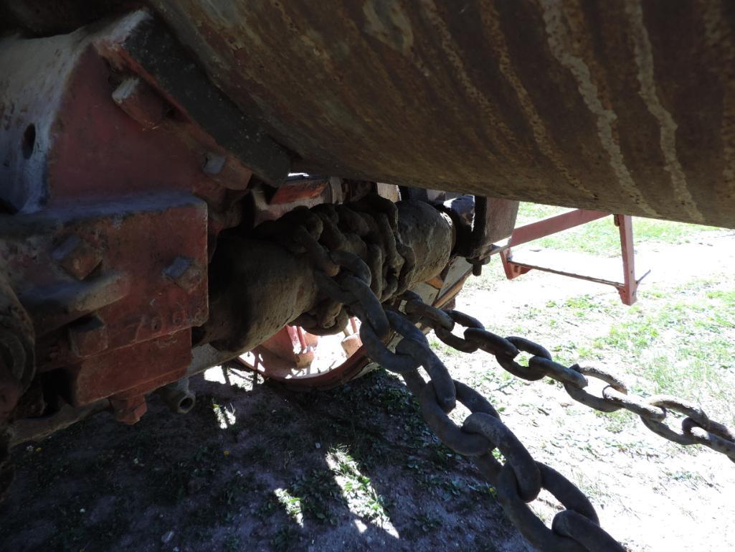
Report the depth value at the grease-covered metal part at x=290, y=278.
1.28 metres.

